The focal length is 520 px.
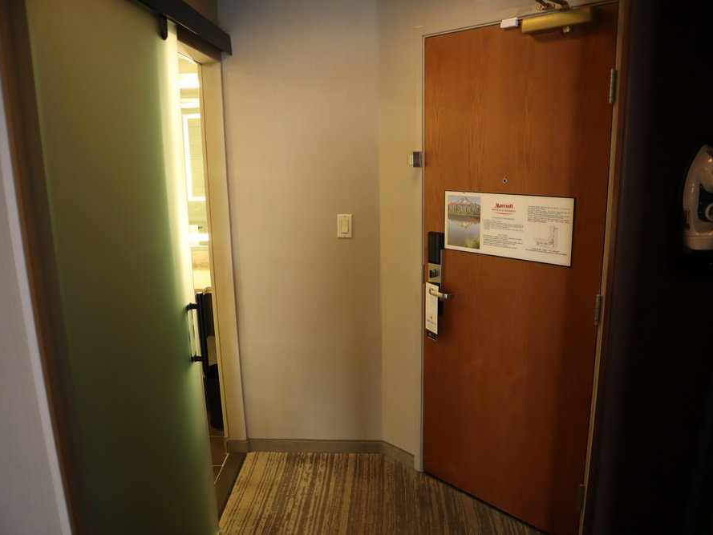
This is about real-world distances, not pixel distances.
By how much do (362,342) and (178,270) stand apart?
3.89 feet

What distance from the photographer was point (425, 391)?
2603 millimetres

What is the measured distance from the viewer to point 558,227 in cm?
203

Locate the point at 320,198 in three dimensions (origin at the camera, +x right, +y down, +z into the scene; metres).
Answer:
(-0.18, -0.35, 2.65)

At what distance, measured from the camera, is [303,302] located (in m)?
2.76

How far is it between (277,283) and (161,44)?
1.31 meters

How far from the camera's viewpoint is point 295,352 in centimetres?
282

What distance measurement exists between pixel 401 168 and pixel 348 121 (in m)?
0.36

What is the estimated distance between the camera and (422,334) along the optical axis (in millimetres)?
2556

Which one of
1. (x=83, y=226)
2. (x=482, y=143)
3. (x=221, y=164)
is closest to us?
(x=83, y=226)

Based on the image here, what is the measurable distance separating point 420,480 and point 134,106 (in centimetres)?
214

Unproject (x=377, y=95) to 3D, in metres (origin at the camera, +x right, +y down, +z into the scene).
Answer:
(0.10, -0.83, 2.53)

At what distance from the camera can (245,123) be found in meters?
2.60

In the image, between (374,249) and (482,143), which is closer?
(482,143)

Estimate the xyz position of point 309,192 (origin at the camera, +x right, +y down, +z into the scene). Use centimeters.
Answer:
(-24, -38, 265)

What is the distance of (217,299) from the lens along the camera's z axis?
2.79 metres

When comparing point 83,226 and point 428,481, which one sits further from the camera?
point 428,481

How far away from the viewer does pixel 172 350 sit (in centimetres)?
185

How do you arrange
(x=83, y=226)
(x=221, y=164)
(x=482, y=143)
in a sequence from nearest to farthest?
(x=83, y=226) → (x=482, y=143) → (x=221, y=164)

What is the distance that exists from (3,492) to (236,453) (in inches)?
70.0

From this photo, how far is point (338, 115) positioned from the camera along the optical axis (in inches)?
101

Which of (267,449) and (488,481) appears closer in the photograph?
(488,481)

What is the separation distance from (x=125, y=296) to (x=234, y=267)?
1.23 m
